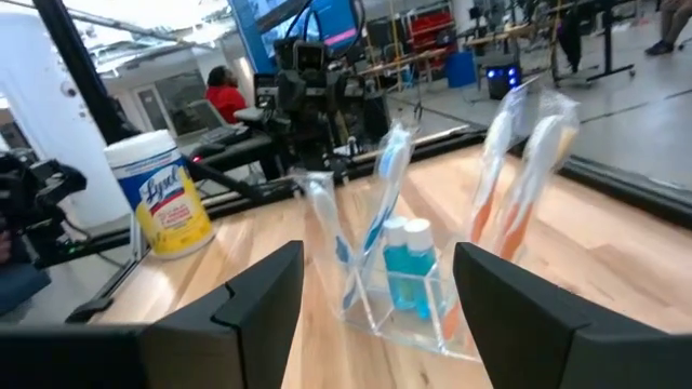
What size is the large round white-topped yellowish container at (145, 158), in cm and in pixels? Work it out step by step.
Physical size: about 21.0 cm
Edges: (134, 137), (191, 251)
Size in pixels = sqrt((191 - 134)^2 + (251 - 137)^2) = 127 px
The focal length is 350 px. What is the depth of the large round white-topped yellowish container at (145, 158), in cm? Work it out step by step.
Distance from the camera = focal length * physical size / size in pixels = 350 * 21.0 / 127 = 57.9 cm
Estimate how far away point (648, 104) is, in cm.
323.7
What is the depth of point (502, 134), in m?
0.269
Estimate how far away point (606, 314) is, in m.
0.062
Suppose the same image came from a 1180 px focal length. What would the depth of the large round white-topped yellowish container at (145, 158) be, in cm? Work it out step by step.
Distance from the camera = focal length * physical size / size in pixels = 1180 * 21.0 / 127 = 195.1 cm
